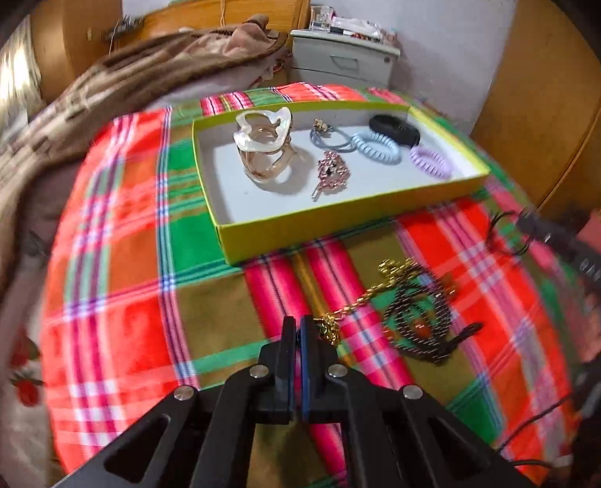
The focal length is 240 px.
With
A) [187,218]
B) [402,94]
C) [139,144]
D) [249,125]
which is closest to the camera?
[187,218]

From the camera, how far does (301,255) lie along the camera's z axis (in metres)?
0.151

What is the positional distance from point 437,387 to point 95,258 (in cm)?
24.8

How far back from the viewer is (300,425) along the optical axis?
0.094m

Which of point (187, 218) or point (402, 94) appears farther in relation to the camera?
point (402, 94)

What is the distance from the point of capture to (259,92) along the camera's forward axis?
0.307m

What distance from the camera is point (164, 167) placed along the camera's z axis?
0.645 ft

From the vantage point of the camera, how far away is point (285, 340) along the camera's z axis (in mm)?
94

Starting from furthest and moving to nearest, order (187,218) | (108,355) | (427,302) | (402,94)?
(402,94)
(187,218)
(427,302)
(108,355)

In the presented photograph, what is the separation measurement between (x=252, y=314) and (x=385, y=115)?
0.289 metres

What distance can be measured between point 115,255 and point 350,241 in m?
0.169

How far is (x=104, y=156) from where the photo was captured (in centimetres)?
20.9

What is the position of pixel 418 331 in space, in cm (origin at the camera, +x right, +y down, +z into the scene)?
(7.0, 5.1, 12.5)

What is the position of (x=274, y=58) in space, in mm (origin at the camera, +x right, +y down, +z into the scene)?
(-95, -707, 719)

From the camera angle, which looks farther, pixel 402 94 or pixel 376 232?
pixel 402 94

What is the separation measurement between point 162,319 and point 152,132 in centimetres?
23.6

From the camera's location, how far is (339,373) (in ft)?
0.243

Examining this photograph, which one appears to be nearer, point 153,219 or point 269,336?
point 269,336

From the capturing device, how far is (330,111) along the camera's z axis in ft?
0.811

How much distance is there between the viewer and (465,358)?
0.383ft

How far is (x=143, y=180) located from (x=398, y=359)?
0.808ft

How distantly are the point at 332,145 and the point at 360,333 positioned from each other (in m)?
0.186

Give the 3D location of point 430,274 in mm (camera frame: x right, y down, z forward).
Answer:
(92, 21, 153)
